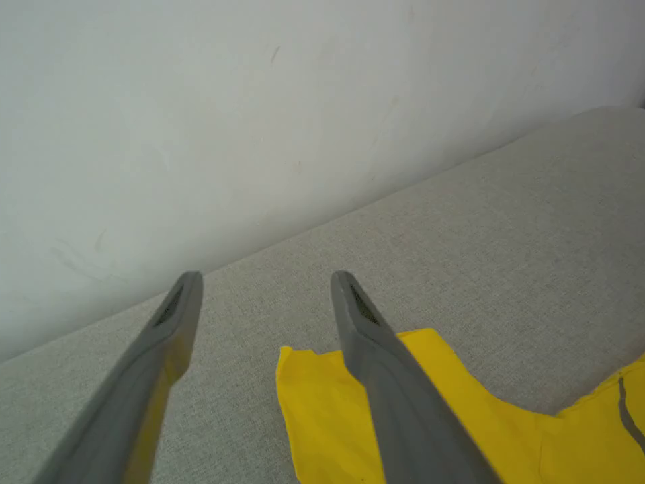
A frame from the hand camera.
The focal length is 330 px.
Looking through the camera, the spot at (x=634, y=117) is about 0.49 m away.
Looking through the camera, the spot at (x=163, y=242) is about 0.32 m away.
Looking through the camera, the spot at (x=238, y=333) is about 0.24 m away.
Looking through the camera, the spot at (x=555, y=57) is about 0.45 m away.
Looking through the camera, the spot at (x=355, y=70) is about 0.31 m away.
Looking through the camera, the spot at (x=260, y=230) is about 0.38 m away.
